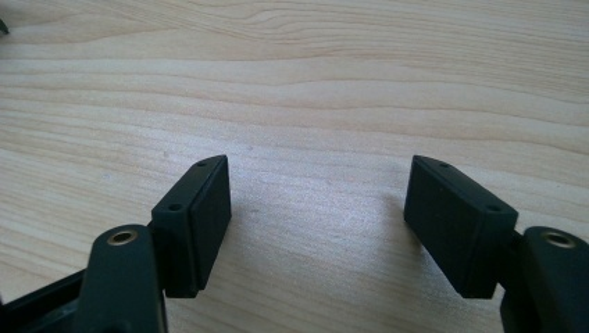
Pixel x=428, y=182: less than 17 cm from camera? Write 1 for yes and 0 for no. 1
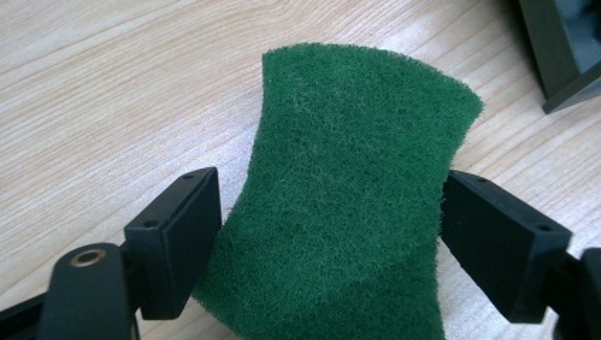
Pixel x=420, y=179: less than 20 cm from camera? Write 1 for yes and 0 for no. 1
